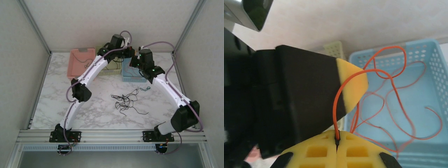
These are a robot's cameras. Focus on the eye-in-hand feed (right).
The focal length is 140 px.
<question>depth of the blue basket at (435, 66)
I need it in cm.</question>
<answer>31.9 cm</answer>
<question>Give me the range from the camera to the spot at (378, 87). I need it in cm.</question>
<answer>39.4 cm</answer>
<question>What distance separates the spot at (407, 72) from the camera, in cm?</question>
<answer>38.4 cm</answer>
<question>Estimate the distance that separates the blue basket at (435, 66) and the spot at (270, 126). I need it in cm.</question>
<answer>36.9 cm</answer>
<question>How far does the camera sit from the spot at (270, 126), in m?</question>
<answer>0.077 m</answer>
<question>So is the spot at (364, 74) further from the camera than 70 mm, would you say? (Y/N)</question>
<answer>Y</answer>
